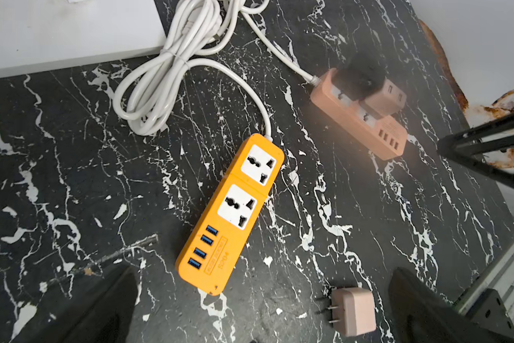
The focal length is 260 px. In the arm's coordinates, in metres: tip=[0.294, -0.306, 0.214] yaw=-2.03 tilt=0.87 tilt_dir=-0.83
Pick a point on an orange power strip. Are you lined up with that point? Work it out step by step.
Orange power strip: at (230, 213)
Spot straight below the gripper: (194, 251)
Offset right in the picture ≈ 0.033 m
Offset up in the picture ≈ 0.032 m
Picture right, in the arm's axes = (cos(yaw), sin(yaw)) = (cos(-2.03), sin(-2.03)) = (-0.443, -0.896)
Picture up, in the arm's axes = (-sin(yaw), cos(yaw)) = (0.896, -0.443)
Move = offset right · picture right + offset up · picture up = 0.033 · (-0.443, -0.896) + 0.032 · (0.896, -0.443) = (0.014, -0.044) m
New position = tip + move = (0.294, -0.306) + (0.014, -0.044) = (0.308, -0.350) m
Length of the move = √(0.014² + (-0.044)²) = 0.046 m
Lined up (within 0.02 m)? 0.046 ≥ 0.02, so no
